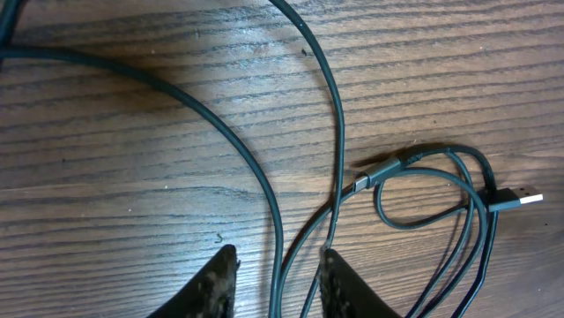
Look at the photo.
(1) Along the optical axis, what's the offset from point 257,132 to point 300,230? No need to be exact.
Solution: Roughly 3 centimetres
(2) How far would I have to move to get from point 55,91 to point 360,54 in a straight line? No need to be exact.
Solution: Roughly 13 centimetres
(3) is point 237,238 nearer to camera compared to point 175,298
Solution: No
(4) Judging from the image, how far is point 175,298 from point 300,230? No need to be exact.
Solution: Roughly 11 centimetres
